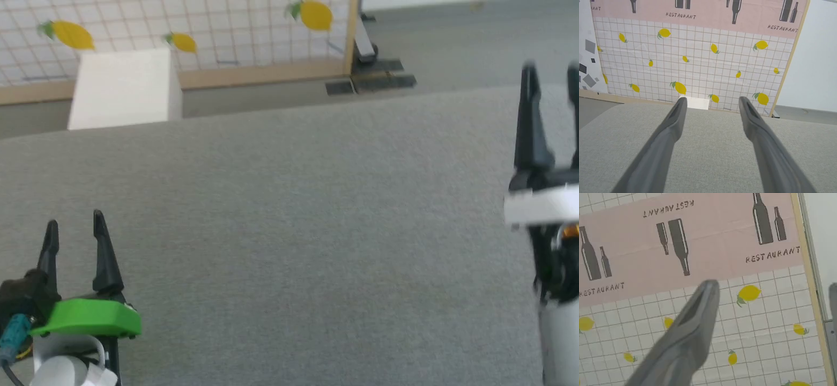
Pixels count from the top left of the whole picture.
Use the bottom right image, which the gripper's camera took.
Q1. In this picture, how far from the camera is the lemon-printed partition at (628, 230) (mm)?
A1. 975

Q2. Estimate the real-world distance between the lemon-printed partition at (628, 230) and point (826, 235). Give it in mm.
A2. 693

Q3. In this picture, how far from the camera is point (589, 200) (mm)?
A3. 996

